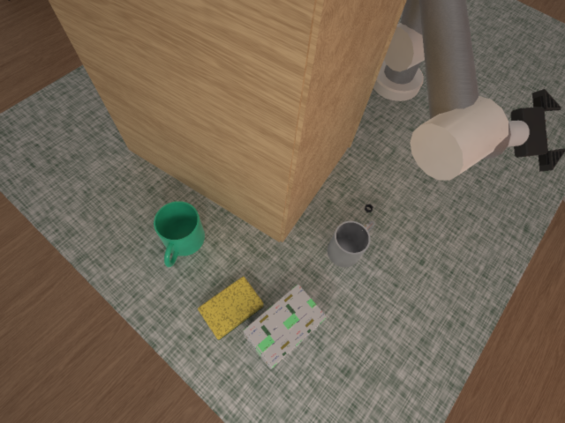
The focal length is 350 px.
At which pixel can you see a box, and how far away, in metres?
(284, 326), 0.585 metres

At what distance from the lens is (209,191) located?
0.72 metres

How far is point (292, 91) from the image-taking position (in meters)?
0.36

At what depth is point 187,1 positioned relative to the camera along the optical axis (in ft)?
1.15

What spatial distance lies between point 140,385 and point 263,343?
1.01m

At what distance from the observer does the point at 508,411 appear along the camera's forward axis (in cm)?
136.8

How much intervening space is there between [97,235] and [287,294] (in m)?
0.40

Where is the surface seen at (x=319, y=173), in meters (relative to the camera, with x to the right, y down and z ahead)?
(0.069, -0.073, 0.672)

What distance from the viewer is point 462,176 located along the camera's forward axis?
0.83m

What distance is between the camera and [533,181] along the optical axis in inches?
32.88

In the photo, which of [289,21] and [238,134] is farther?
[238,134]

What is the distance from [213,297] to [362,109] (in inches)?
18.67

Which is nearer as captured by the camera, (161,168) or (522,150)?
(522,150)

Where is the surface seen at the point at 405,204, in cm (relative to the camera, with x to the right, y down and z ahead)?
(27.2, -1.5, 78.4)

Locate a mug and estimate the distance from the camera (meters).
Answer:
(350, 241), 0.732 meters

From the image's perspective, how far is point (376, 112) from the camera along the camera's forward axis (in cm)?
90.2

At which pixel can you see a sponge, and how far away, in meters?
(230,307), 0.633 meters

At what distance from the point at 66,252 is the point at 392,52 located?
2.719ft

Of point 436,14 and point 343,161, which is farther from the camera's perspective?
point 343,161

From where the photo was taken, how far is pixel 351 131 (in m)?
0.76
